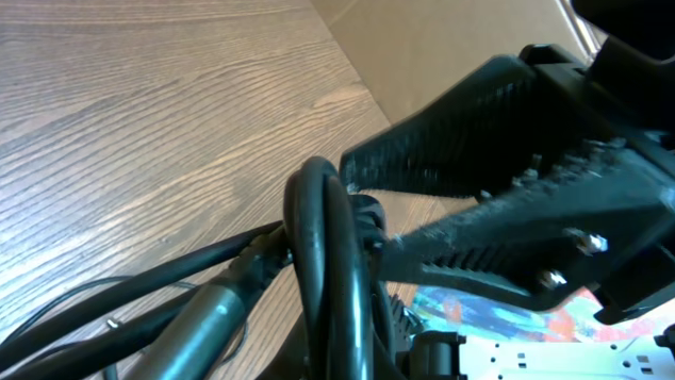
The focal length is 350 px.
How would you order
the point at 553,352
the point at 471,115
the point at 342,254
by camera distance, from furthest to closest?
the point at 553,352 → the point at 471,115 → the point at 342,254

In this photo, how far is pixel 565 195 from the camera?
97 mm

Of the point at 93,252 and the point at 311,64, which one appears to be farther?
the point at 311,64

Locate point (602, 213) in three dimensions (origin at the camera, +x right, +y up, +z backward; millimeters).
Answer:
(74, -7, -96)

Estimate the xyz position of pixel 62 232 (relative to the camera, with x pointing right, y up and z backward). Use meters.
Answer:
(-0.260, -0.040, -0.324)

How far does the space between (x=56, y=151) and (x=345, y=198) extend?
38.7 cm

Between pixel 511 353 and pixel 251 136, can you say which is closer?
pixel 511 353

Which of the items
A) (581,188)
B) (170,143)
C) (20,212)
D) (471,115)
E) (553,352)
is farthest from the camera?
(170,143)

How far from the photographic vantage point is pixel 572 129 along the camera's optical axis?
0.400 ft

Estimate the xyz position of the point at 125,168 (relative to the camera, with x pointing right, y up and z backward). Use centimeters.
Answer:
(-23.9, 2.4, -38.8)

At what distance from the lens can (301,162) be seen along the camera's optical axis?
0.61 meters

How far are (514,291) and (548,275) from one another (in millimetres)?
13

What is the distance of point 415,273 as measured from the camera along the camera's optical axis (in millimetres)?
115

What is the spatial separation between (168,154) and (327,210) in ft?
1.34

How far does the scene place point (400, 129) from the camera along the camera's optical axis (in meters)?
0.13

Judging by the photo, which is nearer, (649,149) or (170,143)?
(649,149)

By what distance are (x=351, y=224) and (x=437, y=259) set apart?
0.05m

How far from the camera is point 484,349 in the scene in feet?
1.28

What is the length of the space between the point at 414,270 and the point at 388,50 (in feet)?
2.65

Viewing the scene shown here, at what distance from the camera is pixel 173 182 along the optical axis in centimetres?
42.2

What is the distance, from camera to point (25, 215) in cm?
31.0

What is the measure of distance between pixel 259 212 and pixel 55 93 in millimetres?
267

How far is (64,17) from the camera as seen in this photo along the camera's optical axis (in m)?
0.40
